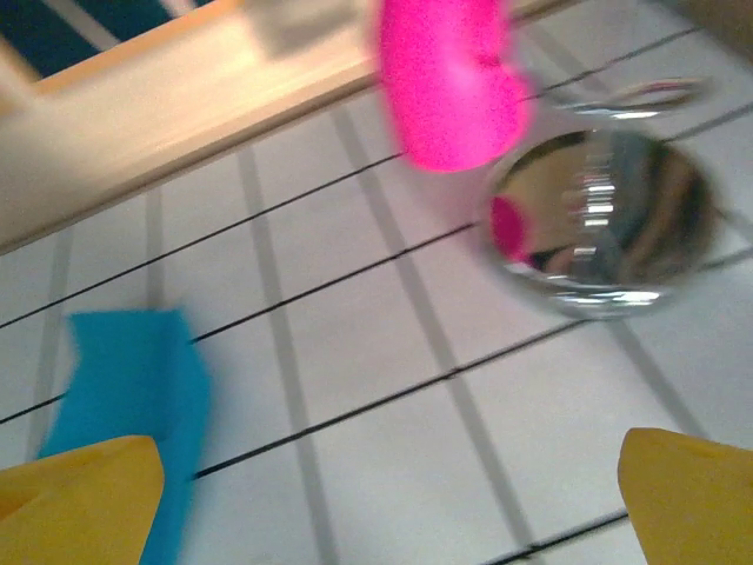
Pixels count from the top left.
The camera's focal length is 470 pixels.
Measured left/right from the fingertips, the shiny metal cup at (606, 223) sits 14.0 centimeters right.
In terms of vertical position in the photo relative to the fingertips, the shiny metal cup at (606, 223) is further up.
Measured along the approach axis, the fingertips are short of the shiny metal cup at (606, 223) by 20.6 centimeters.
